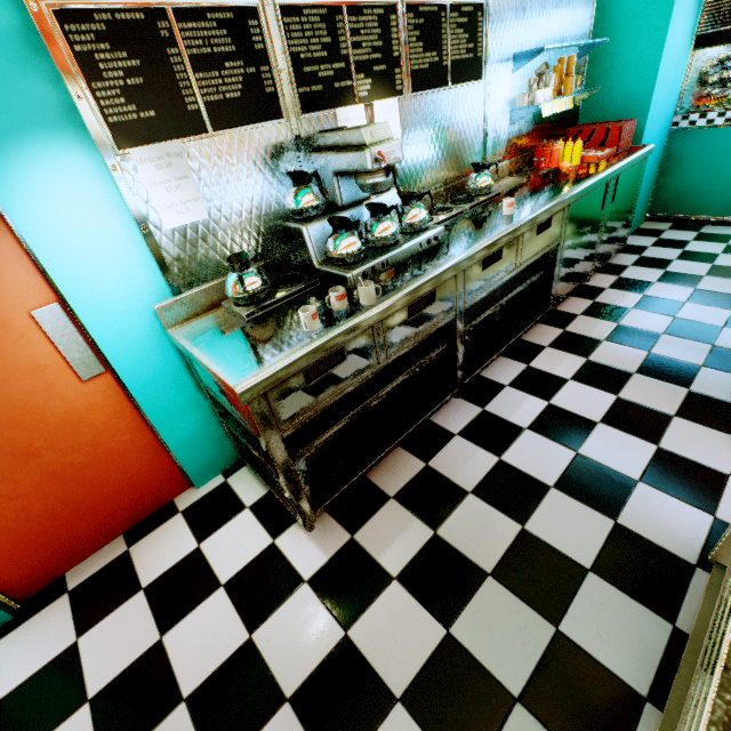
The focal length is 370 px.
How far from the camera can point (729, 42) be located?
12.8 ft

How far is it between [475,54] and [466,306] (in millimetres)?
2131

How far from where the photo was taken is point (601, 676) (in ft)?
4.77

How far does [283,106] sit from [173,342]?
1457 millimetres

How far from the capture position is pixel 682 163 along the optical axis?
183 inches

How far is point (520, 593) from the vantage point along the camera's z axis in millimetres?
1734

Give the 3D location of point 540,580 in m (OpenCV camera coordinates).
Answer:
(0.85, 1.04, 1.76)

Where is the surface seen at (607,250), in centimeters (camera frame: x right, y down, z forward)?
(269, -128, 407)

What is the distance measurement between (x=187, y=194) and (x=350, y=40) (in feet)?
4.51

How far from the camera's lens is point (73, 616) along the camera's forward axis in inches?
78.2

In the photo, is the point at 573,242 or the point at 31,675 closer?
the point at 31,675

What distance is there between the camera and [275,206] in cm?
222

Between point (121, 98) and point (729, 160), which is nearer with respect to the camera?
point (121, 98)

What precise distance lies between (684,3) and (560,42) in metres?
1.25

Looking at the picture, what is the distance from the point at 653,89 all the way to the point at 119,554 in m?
6.25

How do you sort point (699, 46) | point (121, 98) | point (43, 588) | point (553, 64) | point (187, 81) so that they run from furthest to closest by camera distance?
point (699, 46), point (553, 64), point (43, 588), point (187, 81), point (121, 98)

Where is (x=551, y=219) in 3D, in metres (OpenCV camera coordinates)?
(1.46, -1.15, 2.88)

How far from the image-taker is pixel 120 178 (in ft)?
5.49

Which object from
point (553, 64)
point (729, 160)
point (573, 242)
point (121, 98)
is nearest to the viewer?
point (121, 98)

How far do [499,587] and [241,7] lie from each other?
307 centimetres

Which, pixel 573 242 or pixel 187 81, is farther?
pixel 573 242

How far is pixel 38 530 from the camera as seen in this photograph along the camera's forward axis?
2023mm

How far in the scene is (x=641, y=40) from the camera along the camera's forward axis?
3697 millimetres
